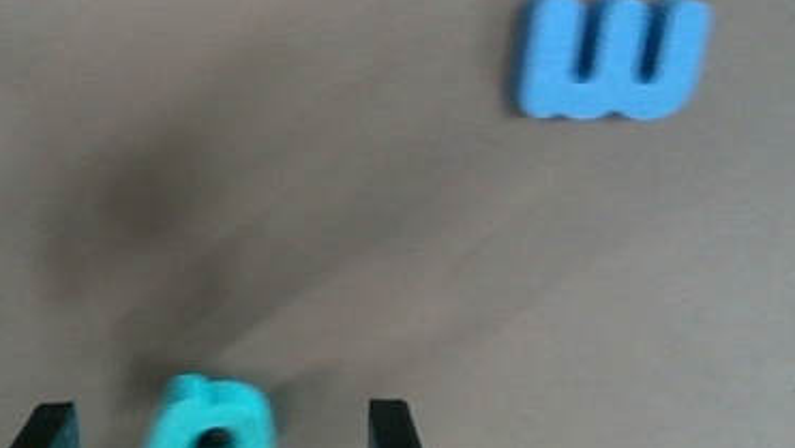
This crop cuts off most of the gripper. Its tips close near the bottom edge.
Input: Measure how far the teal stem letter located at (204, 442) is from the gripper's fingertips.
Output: approx. 14 mm
